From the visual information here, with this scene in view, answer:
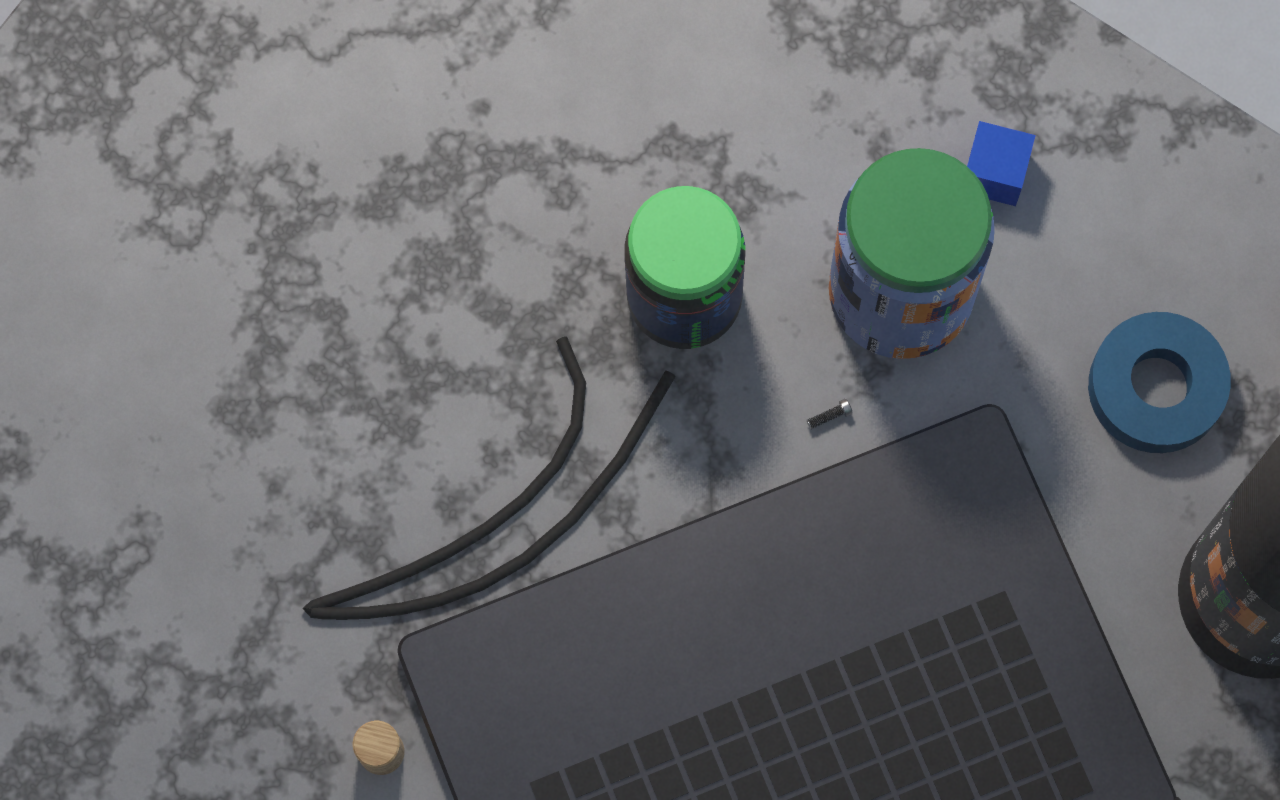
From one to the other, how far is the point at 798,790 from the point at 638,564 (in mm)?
142

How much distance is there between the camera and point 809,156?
5.447 ft

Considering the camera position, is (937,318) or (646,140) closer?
(937,318)

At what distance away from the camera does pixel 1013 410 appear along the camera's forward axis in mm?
1624

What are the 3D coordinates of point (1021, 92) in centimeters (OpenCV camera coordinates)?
(20.6, -16.6, 166.8)

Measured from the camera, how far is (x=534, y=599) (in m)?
1.589

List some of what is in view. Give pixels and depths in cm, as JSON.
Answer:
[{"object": "bolt", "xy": [831, 414], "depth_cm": 161.7}]

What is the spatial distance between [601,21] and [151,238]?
270mm

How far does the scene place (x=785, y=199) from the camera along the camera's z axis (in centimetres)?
165.4

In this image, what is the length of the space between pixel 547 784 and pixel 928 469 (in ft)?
0.840

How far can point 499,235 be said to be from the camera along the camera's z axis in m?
1.651

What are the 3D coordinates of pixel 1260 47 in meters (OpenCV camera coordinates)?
(0.473, -0.268, 2.350)

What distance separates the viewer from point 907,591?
1588 mm

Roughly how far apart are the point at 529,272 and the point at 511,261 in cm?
1.1

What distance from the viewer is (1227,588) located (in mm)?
1479

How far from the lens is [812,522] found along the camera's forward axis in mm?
1598
